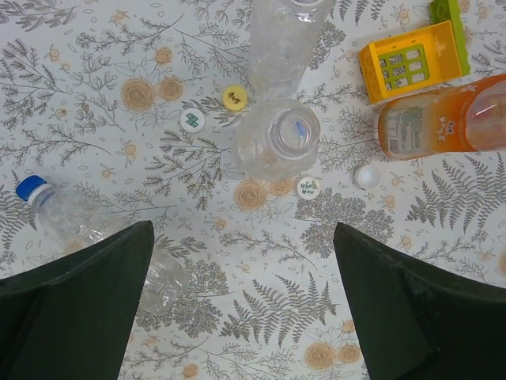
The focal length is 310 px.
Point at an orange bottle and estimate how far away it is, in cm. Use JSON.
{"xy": [452, 119], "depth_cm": 24.6}
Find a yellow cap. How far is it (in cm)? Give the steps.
Position in the image: (234, 95)
Opposite edges: (234, 85), (234, 111)
Apparent span = 111 − 85 = 26 px
True span ≈ 2.9 cm
Depth = focal length × true span ÷ apparent span = 310 × 2.9 ÷ 26 = 34.6 cm
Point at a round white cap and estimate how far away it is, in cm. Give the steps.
Position in the image: (308, 186)
Opposite edges: (300, 196), (317, 179)
Apparent span = √((317 − 300)² + (196 − 179)²) = 24 px
True span ≈ 2.9 cm
Depth = focal length × true span ÷ apparent span = 310 × 2.9 ÷ 24 = 37.5 cm
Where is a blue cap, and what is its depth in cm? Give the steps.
Position in the image: (32, 182)
Opposite edges: (19, 195), (39, 177)
Apparent span = √((39 − 19)² + (195 − 177)²) = 27 px
True span ≈ 2.8 cm
Depth = focal length × true span ÷ apparent span = 310 × 2.8 ÷ 27 = 32.1 cm
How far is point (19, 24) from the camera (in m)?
0.36
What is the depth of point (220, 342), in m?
0.41
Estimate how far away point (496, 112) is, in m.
0.23
